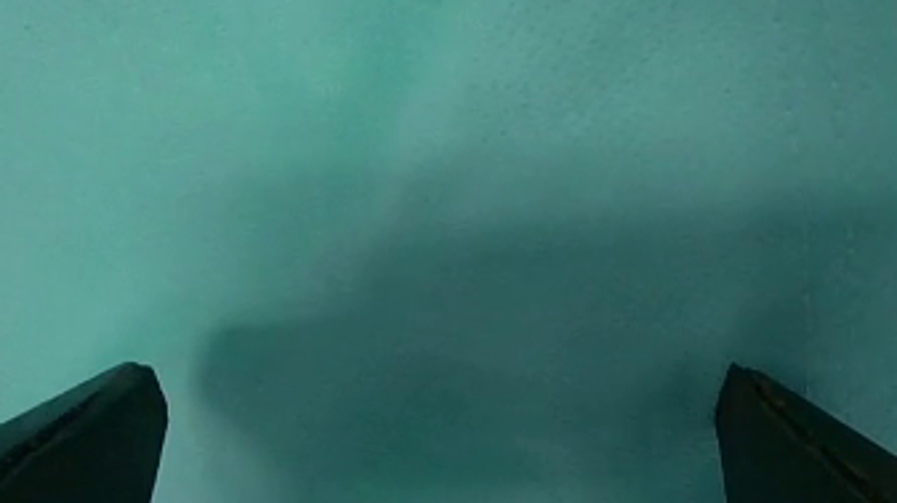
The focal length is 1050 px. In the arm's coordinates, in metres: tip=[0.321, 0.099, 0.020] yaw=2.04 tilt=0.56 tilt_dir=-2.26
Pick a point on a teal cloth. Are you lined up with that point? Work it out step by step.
Teal cloth: pixel (355, 25)
Where the gripper would land: (458, 363)
Offset right in the picture ≈ -0.014 m
Offset up in the picture ≈ 0.050 m
Picture right, in the arm's axes = (cos(yaw), sin(yaw)) = (cos(2.04), sin(2.04)) = (-0.452, 0.892)
Picture up, in the arm's axes = (-sin(yaw), cos(yaw)) = (-0.892, -0.452)
Move = offset right × picture right + offset up × picture up = -0.014 × (-0.452, 0.892) + 0.050 × (-0.892, -0.452) = (-0.038, -0.035) m
Goal = tip + move = (0.321, 0.099) + (-0.038, -0.035) = (0.283, 0.064) m
Distance to move = √((-0.038)² + (-0.035)²) = 0.052 m
Lined up (within 0.02 m)? 0.052 ≥ 0.02, so no
